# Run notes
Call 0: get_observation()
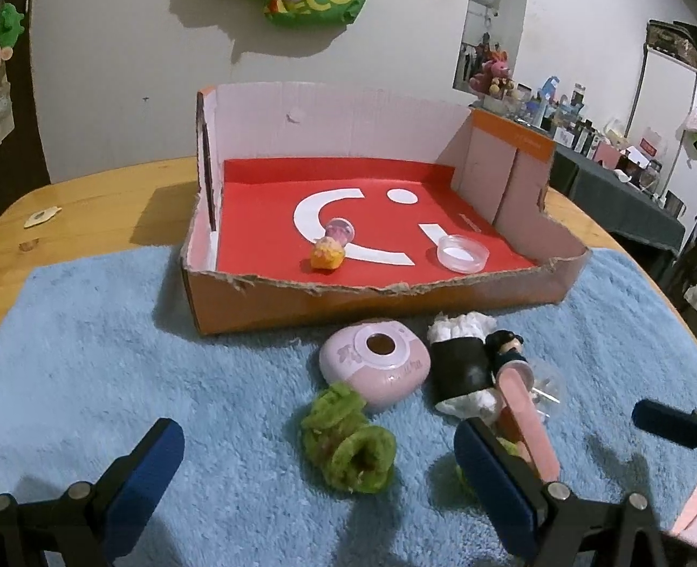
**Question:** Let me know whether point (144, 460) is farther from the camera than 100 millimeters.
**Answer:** no

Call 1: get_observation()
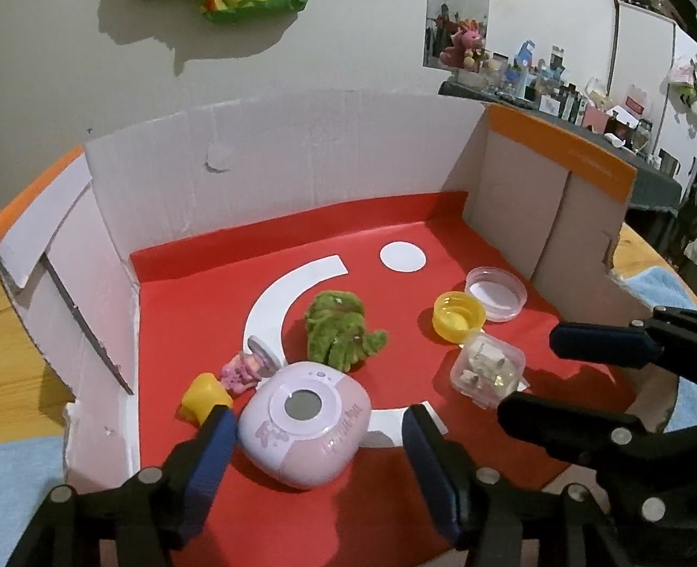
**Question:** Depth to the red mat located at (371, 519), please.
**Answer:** 101 millimeters

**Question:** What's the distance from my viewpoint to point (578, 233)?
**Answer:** 176 millimeters

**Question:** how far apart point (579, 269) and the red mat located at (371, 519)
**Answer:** 191 millimeters

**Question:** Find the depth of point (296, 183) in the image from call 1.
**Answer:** 206 millimeters

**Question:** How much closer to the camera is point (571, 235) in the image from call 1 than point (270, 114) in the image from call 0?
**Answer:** 101 millimeters

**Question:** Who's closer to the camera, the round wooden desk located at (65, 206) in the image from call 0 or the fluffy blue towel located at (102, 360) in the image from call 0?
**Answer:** the fluffy blue towel

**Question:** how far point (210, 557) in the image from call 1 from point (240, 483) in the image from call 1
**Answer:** 35 millimeters

